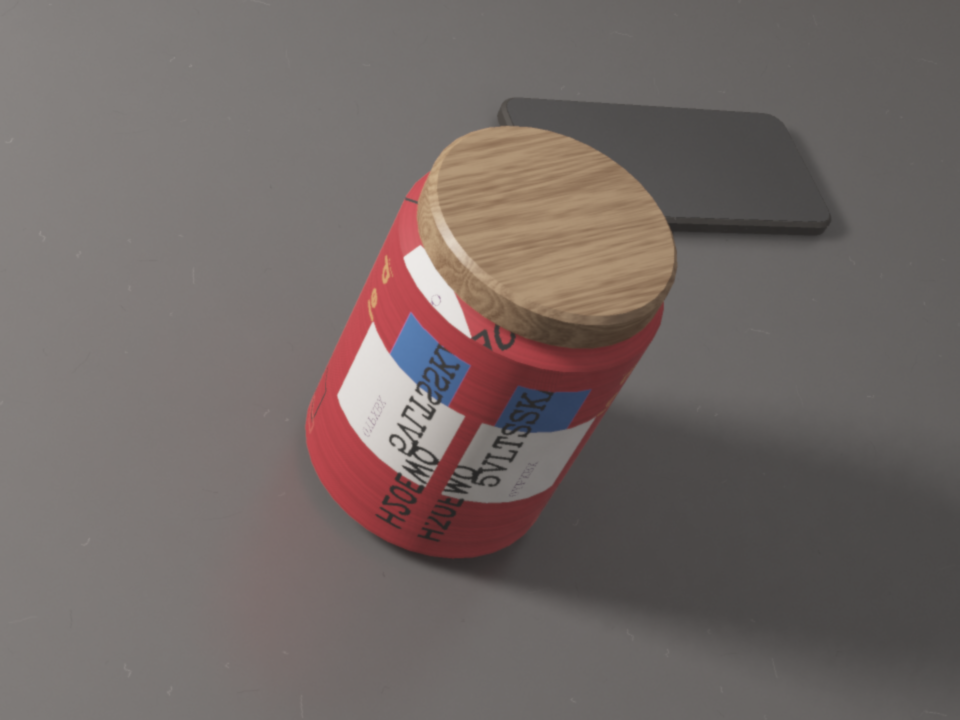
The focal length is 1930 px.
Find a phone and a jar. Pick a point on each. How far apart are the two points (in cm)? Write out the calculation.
Phone: pixel (694, 162), depth ≈ 83.6 cm
Jar: pixel (489, 340), depth ≈ 57.7 cm
Difference across the image ≈ 12.0 cm
Depth difference = 83.6 - 57.7 = 25.9 cm
Total distance = √(difference across the image² + depth difference²) = √(12.0² + 25.9²) = 28.5 cm
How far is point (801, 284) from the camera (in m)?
0.822
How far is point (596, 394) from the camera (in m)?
0.601
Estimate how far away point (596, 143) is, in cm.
82.1
